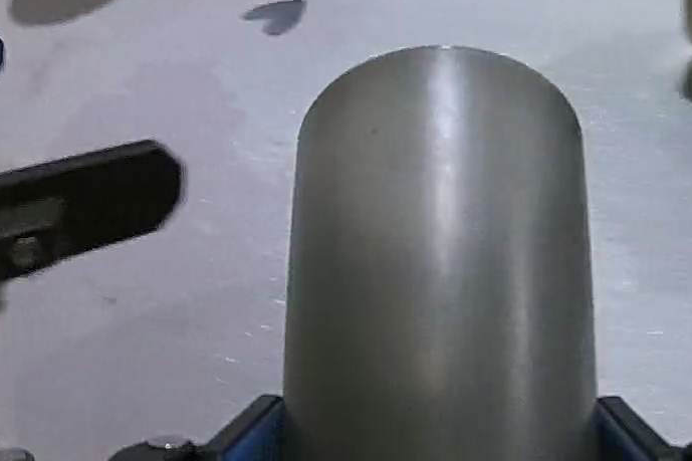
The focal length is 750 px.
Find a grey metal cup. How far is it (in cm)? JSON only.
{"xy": [441, 293], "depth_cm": 11.2}
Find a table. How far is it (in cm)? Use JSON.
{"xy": [632, 364], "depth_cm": 19.6}
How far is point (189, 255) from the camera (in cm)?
22.6
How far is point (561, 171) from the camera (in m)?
0.131
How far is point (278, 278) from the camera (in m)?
0.219
